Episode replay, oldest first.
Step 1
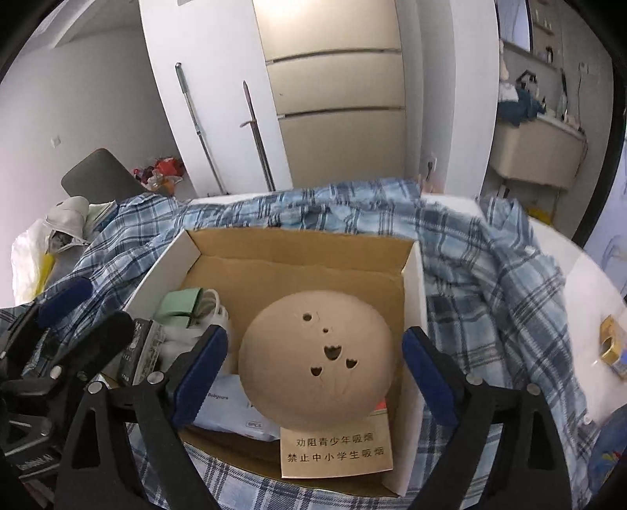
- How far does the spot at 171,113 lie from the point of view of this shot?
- About 1238 millimetres.
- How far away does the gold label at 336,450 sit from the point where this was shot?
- About 91 millimetres.
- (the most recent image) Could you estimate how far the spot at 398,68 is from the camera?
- About 645 millimetres.
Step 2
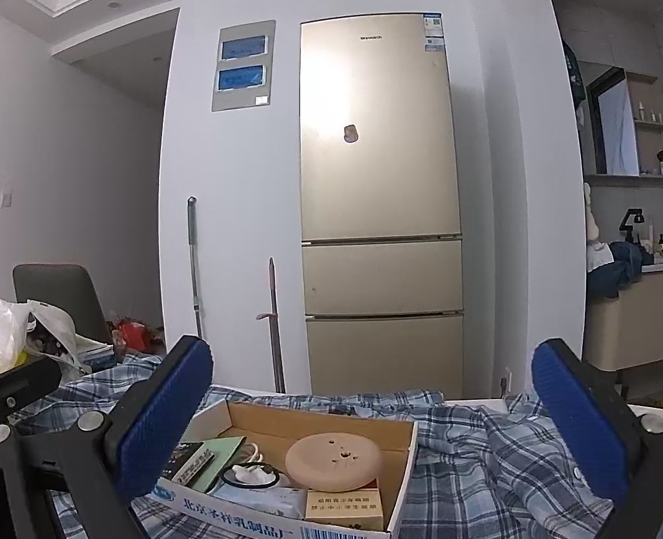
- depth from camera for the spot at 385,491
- About 320 millimetres.
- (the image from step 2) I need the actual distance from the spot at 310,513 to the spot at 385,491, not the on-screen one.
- About 108 millimetres.
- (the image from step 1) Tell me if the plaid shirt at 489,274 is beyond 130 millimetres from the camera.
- Yep.
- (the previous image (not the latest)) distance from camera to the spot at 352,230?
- About 261 millimetres.
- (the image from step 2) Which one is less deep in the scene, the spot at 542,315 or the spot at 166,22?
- The spot at 542,315.
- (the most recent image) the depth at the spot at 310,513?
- About 241 millimetres.
